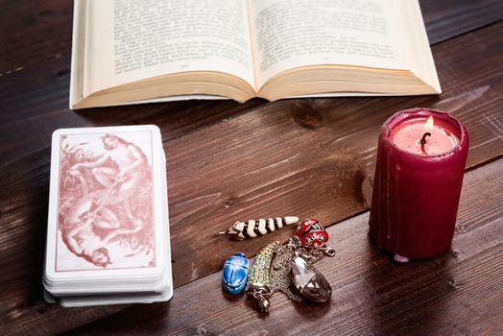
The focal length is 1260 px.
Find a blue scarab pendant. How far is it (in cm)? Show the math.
Position in the image: (235, 273)
Opposite edges: (230, 293), (239, 252)
Size in pixels = √((239 - 230)² + (293 - 252)²) = 42 px
Physical size ≈ 2.5 cm
Depth = focal length · physical size / size in pixels = 1260 · 2.5 / 42 = 75.0 cm
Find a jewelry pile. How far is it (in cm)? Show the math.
Position in the image: (280, 266)
Opposite edges: (224, 270), (334, 254)
Size in pixels = √((334 - 224)² + (270 - 254)²) = 111 px
Physical size ≈ 6.7 cm
Depth = focal length · physical size / size in pixels = 1260 · 6.7 / 111 = 76.1 cm
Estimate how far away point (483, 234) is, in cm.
77.9
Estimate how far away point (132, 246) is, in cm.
74.4
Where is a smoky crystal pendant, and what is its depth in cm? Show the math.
Position in the image: (310, 281)
Opposite edges: (292, 259), (326, 300)
Size in pixels = √((326 - 292)² + (300 - 259)²) = 53 px
Physical size ≈ 3.2 cm
Depth = focal length · physical size / size in pixels = 1260 · 3.2 / 53 = 76.1 cm
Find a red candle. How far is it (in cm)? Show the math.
Position in the image: (419, 183)
Opposite edges: (405, 260), (428, 110)
Size in pixels = √((428 - 405)² + (260 - 110)²) = 152 px
Physical size ≈ 8.8 cm
Depth = focal length · physical size / size in pixels = 1260 · 8.8 / 152 = 72.9 cm
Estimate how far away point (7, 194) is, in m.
0.818
